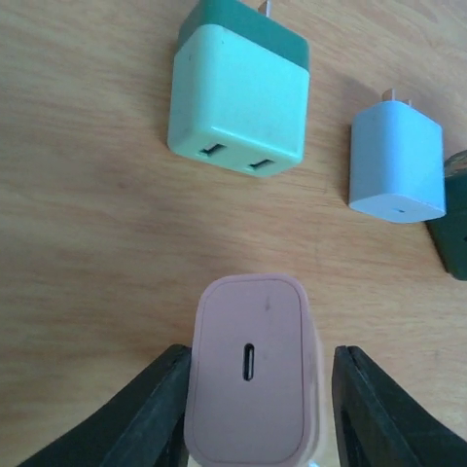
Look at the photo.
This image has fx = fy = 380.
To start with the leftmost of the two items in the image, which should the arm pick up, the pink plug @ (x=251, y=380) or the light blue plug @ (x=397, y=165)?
the pink plug
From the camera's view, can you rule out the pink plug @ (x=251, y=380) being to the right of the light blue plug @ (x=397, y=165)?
yes
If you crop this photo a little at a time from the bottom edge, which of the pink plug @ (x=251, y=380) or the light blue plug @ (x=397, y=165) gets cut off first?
the pink plug
